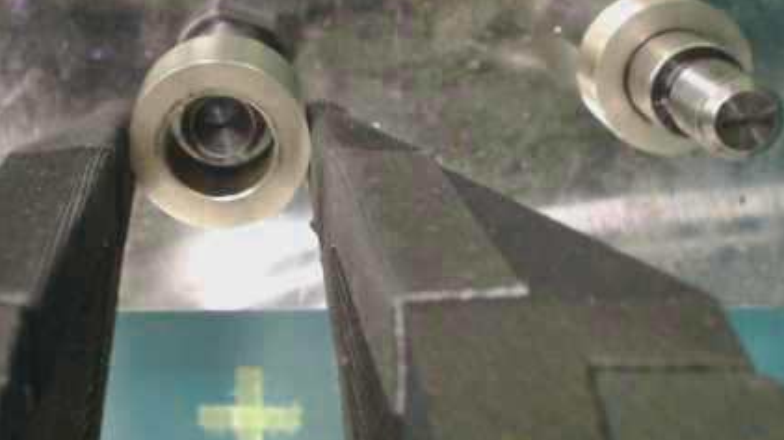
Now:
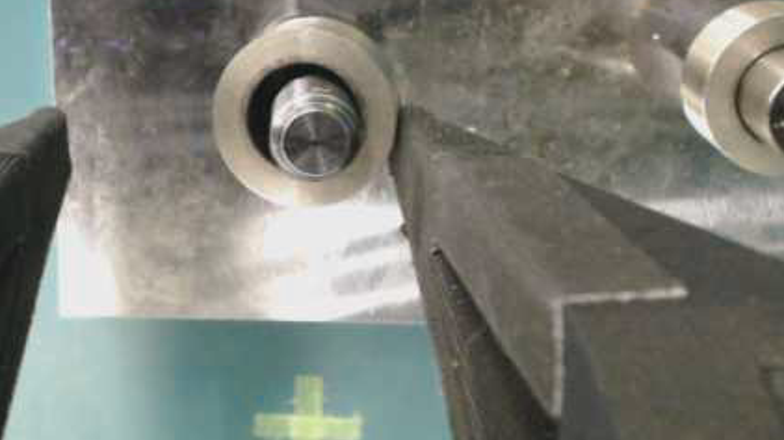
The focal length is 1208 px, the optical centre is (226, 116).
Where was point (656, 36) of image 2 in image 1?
[557, 28]
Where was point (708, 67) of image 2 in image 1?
[597, 53]
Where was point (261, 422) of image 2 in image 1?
[204, 414]
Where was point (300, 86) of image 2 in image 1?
moved
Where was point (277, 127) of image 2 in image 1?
moved
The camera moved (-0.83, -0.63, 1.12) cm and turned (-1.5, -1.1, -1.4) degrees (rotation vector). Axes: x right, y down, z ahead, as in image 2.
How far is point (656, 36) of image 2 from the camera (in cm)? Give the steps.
In image 1: (557, 28)
Lens distortion: small
Corrected for the turn = (557, 28) rotated by (1.5, 1.1, 1.4) degrees = (585, 4)
Shift in x = 585 − 656 = -71 px
Pixels from centre = 585 − 226 = 359 px
Depth = (focal length × move right − pixels from centre × move ahead) ÷ shift = (1208 × (-0.83) − 359 × 1.12) ÷ (-71) = (-1002.64 − 402.08) ÷ (-71) = -1404.72 ÷ (-71) = 19.8 cm
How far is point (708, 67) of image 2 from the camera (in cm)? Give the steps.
In image 1: (597, 53)
Lens distortion: small
Corrected for the turn = (597, 53) rotated by (1.5, 1.1, 1.4) degrees = (625, 30)
Shift in x = 625 − 708 = -83 px
Pixels from centre = 625 − 226 = 399 px
Depth = (focal length × move right − pixels from centre × move ahead) ÷ shift = (1208 × (-0.83) − 399 × 1.12) ÷ (-83) = (-1002.64 − 446.88) ÷ (-83) = -1449.52 ÷ (-83) = 17.5 cm
